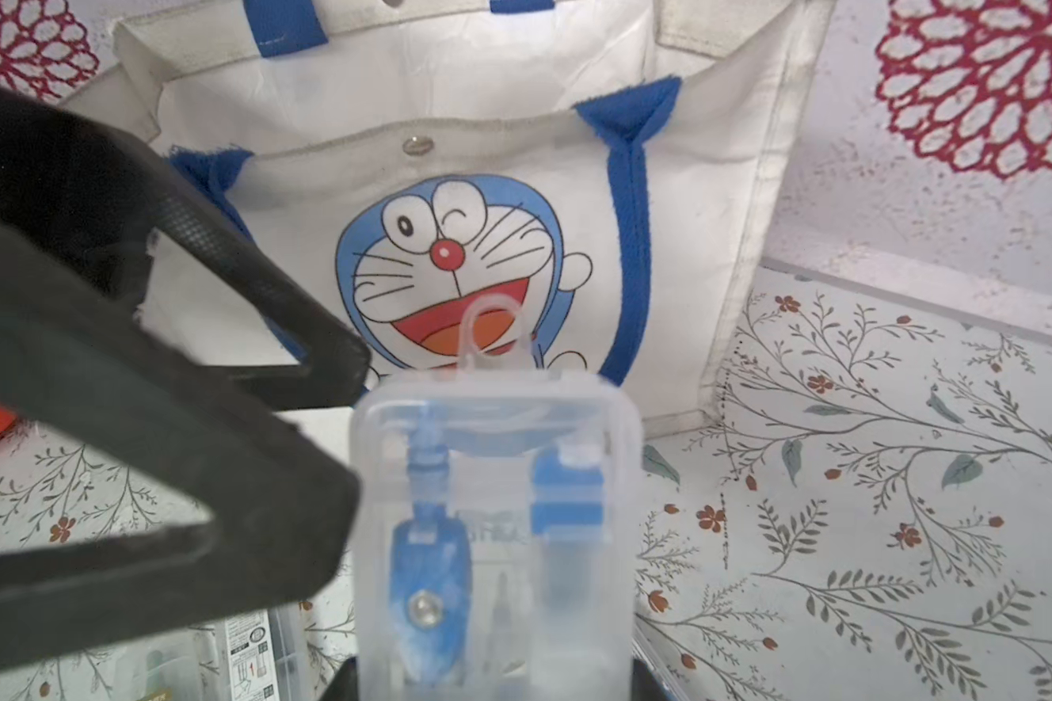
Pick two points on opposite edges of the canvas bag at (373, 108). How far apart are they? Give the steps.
Real size ≈ 34.5 cm
Edge pixels: (115, 36), (769, 220)
Apparent size = sqrt((769 - 115)^2 + (220 - 36)^2) = 679 px
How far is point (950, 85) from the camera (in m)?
0.35
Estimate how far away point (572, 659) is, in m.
0.07
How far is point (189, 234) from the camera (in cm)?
13.4
